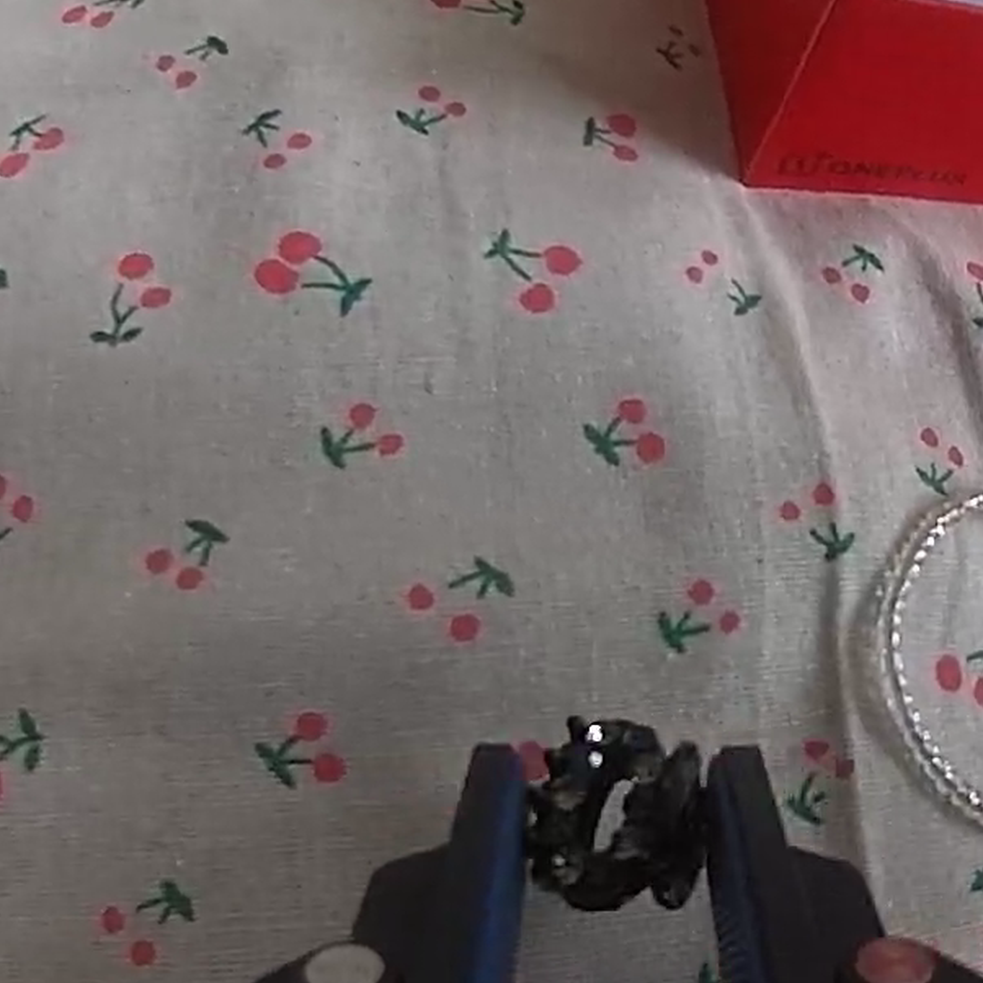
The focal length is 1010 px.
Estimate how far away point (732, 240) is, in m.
0.176
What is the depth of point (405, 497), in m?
0.146
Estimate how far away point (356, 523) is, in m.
0.143
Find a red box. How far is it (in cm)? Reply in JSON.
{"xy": [858, 85], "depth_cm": 16.0}
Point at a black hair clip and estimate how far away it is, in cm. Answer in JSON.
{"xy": [657, 845], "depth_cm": 11.4}
